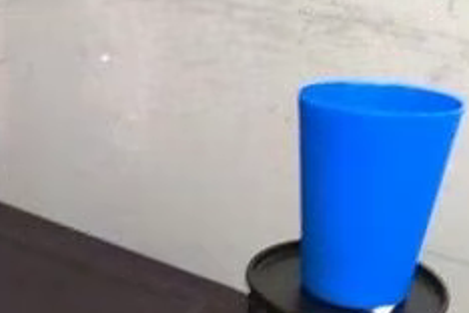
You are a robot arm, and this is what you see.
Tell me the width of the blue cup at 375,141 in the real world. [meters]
0.050 meters
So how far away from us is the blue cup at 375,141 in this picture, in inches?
11.2 inches
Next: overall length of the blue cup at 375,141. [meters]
0.096 meters
